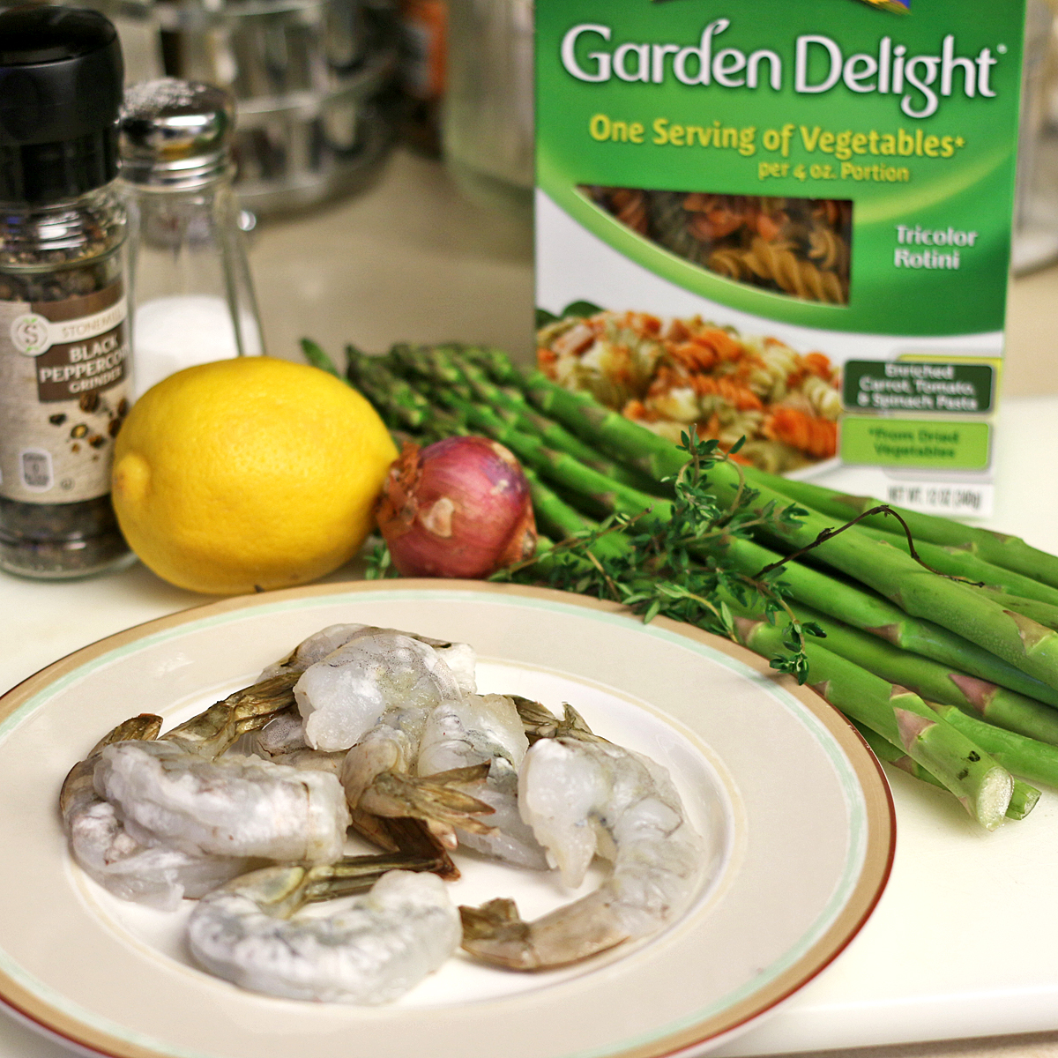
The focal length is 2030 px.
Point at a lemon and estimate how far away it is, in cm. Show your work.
Position in the image: (249, 475)
Edges: (113, 498), (395, 450)
Span in pixels = sqrt((395 - 113)**2 + (498 - 450)**2) = 286 px
Actual span ~ 8.1 cm
Depth = focal length * actual span / span in pixels = 2030 * 8.1 / 286 = 57.5 cm
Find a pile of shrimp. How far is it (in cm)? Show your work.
Position in the image: (398, 793)
Edges: (59, 804), (699, 841)
Span in pixels = sqrt((699 - 59)**2 + (841 - 804)**2) = 641 px
Actual span ~ 14.9 cm
Depth = focal length * actual span / span in pixels = 2030 * 14.9 / 641 = 47.2 cm
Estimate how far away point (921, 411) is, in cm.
64.1
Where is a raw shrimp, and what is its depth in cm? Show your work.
Position in the image: (165, 826)
Edges: (65, 826), (332, 778)
Span in pixels = sqrt((332 - 65)**2 + (826 - 778)**2) = 271 px
Actual span ~ 6.3 cm
Depth = focal length * actual span / span in pixels = 2030 * 6.3 / 271 = 47.2 cm
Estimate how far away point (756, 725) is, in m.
0.52
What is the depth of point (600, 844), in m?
0.47
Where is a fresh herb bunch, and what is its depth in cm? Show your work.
Position in the image: (678, 560)
Edges: (497, 572), (779, 572)
Span in pixels = 779 - 497 = 282 px
Actual span ~ 7.9 cm
Depth = focal length * actual span / span in pixels = 2030 * 7.9 / 282 = 56.9 cm
